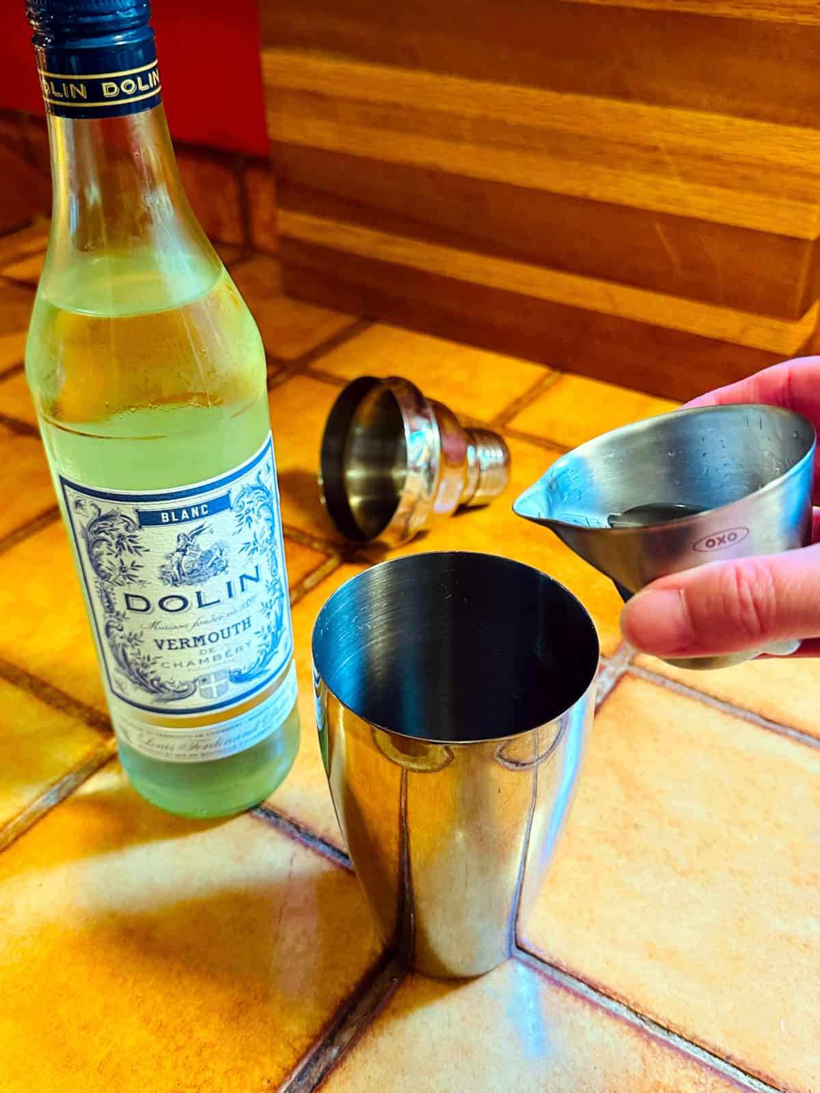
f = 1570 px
Prompt: How wide do my fingers need to spread to hold the white and blue label at (187, 593)? Tell me briefly.
Response: Roughly 2.9 inches.

Prompt: Tell me the distance from the viewpoint to the white and blue label at (187, 593). Tell me briefly.
Response: Close to 22.7 inches.

